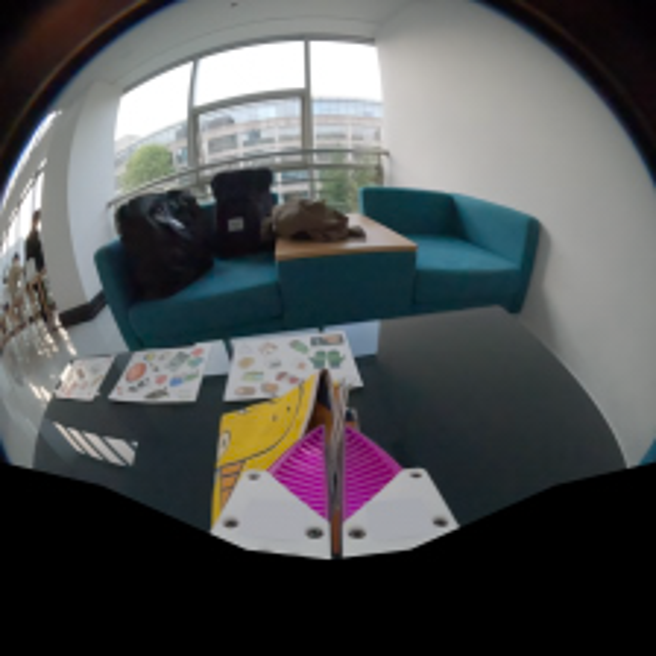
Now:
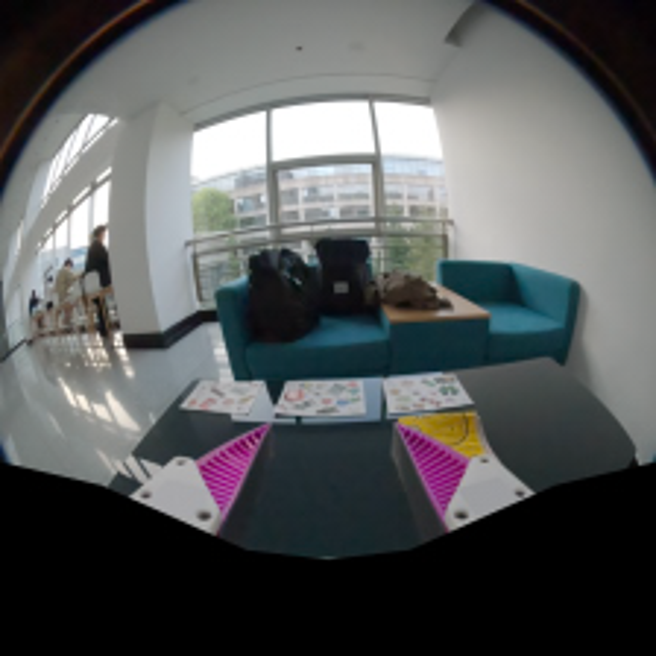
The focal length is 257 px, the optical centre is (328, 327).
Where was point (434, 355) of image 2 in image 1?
[341, 299]
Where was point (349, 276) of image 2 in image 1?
[245, 210]
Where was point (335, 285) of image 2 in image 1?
[229, 223]
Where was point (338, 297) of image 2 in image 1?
[232, 236]
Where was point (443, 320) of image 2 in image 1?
[351, 253]
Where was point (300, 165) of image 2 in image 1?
[223, 106]
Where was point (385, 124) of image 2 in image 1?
[319, 60]
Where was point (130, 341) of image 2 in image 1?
[64, 319]
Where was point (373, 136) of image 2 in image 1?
[305, 72]
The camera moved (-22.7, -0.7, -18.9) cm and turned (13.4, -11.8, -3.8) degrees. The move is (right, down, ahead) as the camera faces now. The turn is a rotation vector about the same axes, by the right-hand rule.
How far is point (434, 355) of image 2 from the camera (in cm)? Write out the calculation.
Match in image 1: (341, 299)
Lens distortion: too large to triangulate
Depth by eye ≈ 98.7 cm
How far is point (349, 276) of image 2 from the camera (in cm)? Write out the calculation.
Match in image 1: (245, 210)
Lens distortion: too large to triangulate
Depth by eye ≈ 135.3 cm
